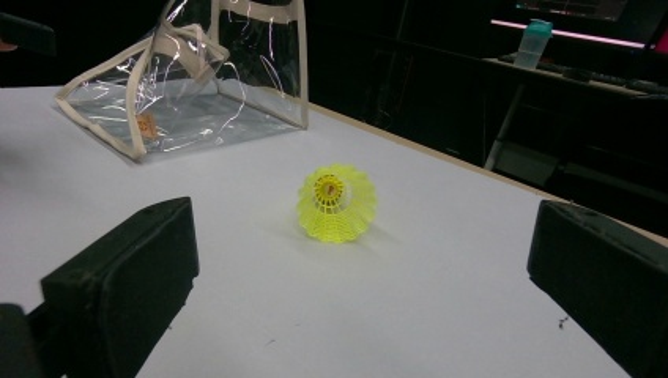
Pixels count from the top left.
Input: checking depth order, the bag @ <189, 87> or the bottle @ <533, 41> nearer the camera?
Output: bag
Input: Straight-line distance, pixel <172, 361> to the bag @ <189, 87> (inches)?
Output: 14.8
Input: Determine whether pixel <257, 303> is positioned farther from the camera than the shuttlecock @ <339, 203>. Answer yes or no.
Output: No.
Input: closer to camera: pixel <608, 323> or pixel <331, 271>?
Output: pixel <608, 323>
Input: What depth would a depth sensor at the camera report for pixel <575, 30> (inches)?
Output: 56.0
Input: Find the distance between pixel <172, 361> and the camera. [inches]
Output: 6.8
